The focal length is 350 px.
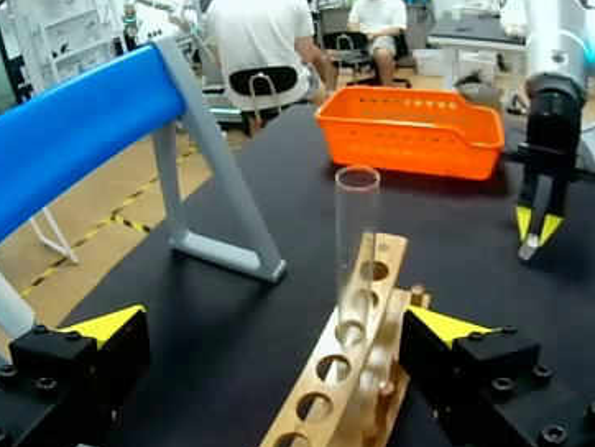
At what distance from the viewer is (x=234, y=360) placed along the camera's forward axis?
316 millimetres

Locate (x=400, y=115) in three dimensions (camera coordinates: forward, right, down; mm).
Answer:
(598, 191, -192)

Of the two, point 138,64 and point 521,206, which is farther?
point 521,206

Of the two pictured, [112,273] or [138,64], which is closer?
[138,64]

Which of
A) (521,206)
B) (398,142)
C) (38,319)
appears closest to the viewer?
(521,206)

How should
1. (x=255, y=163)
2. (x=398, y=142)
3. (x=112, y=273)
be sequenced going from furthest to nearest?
(x=255, y=163), (x=398, y=142), (x=112, y=273)

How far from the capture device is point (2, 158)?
15.8 centimetres

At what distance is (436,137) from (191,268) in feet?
1.227

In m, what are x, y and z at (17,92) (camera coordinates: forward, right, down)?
(3.851, -4.363, -1.923)

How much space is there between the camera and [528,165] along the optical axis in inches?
13.85

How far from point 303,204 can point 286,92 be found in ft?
3.834

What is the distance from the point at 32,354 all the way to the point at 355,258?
14.5 cm

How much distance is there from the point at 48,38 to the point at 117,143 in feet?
15.284

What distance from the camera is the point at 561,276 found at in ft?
1.036

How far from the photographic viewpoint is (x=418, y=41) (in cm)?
342.7

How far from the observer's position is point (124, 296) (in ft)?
1.291

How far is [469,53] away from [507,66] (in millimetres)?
727

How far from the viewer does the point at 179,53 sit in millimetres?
268

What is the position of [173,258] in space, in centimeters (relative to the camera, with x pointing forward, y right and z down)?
(43.9, -16.2, 4.9)

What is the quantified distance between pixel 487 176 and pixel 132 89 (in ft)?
1.579

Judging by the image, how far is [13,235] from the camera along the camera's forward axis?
1937mm

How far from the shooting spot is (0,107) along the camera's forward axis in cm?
373.3
